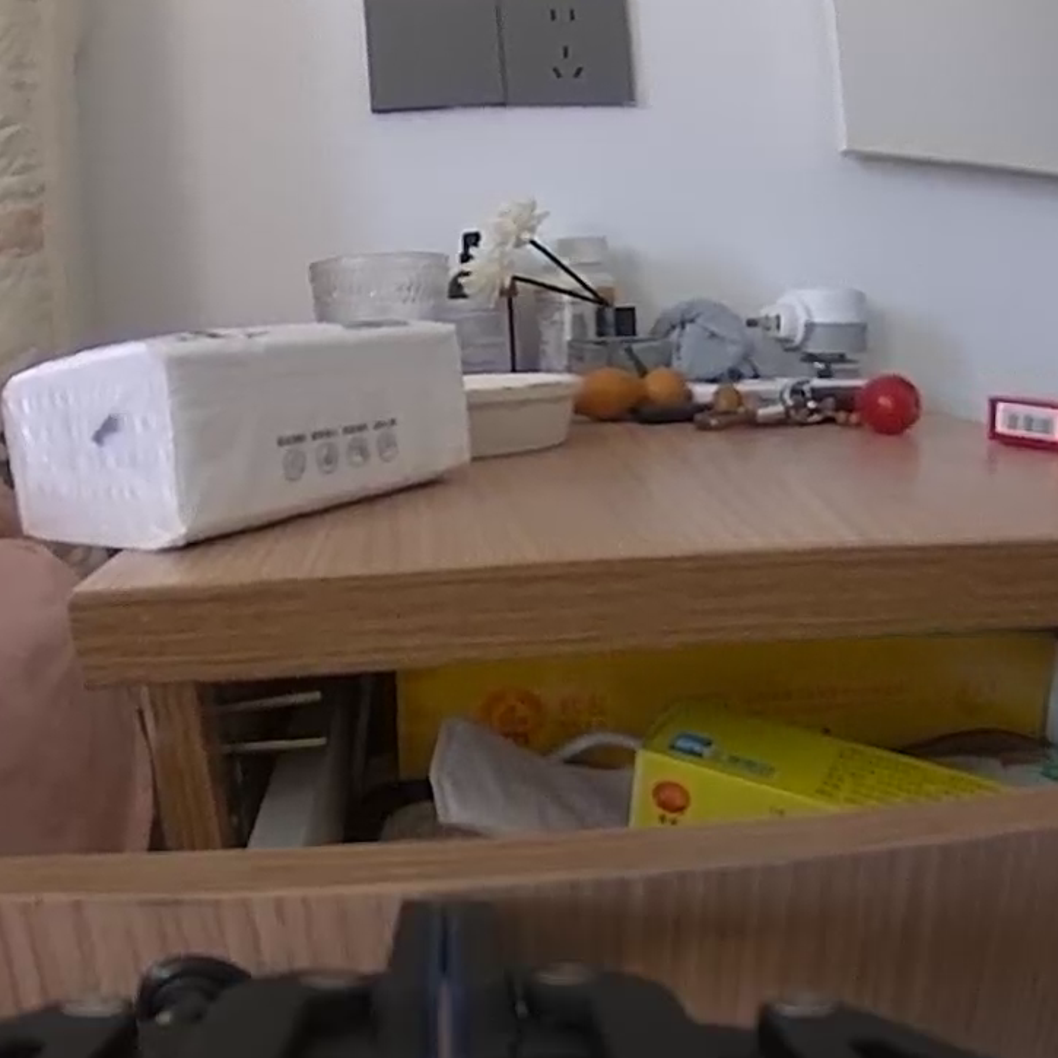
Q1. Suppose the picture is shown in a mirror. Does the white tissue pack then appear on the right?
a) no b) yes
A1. b

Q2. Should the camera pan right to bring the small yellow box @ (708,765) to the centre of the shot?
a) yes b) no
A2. a

